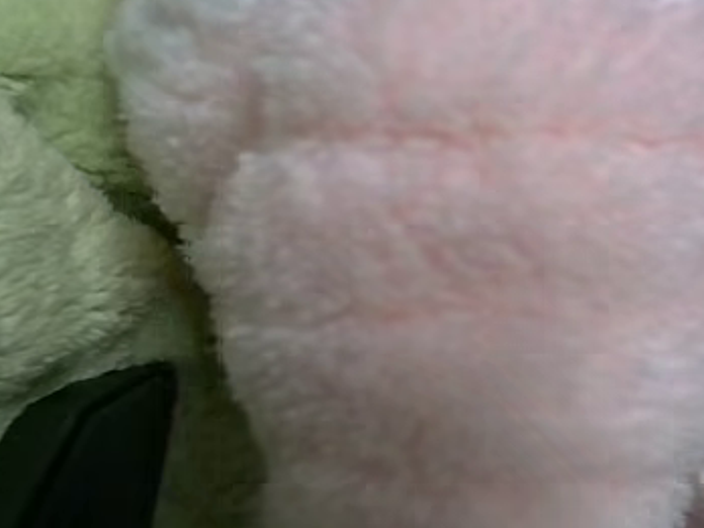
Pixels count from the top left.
How far into the scene is pixel (284,272), counting from the camera, in m? Roughly is fine.

0.07

Which is nearer to the camera, would you say: pixel (266,322) or pixel (203,460)?

pixel (266,322)

Identify whichever of pixel (371,290) and pixel (134,387) lies farther from the camera.

pixel (134,387)

how far between pixel (658,484) and pixel (203,460)
Measure in m. Roughly is fine.

0.05

Calculate the distance from pixel (284,272) to pixel (599,476). Measure in m. Roughly is fine.

0.03

